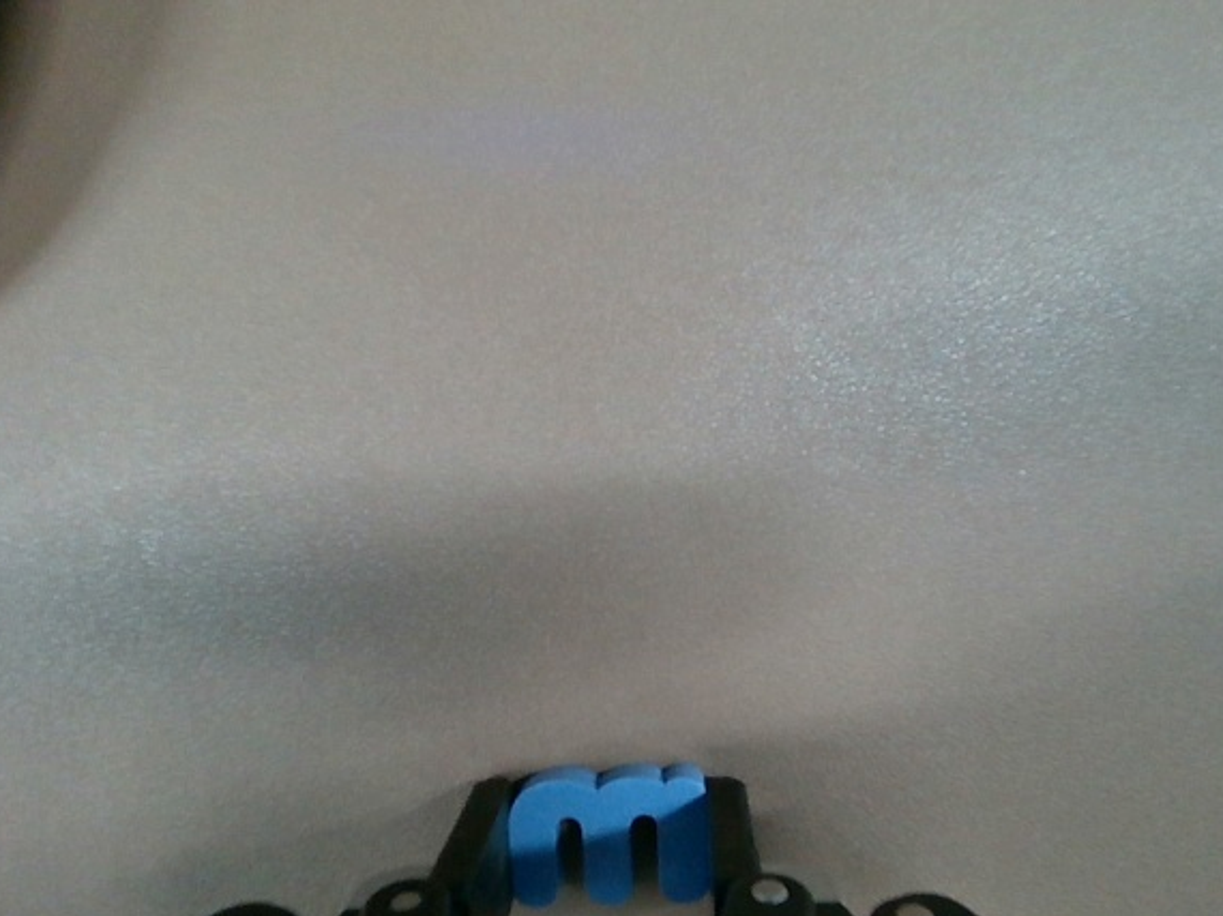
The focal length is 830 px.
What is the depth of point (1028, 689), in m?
0.156
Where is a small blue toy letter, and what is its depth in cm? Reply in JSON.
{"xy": [603, 803], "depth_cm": 15.0}
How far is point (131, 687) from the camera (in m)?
0.156
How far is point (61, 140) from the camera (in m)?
0.150
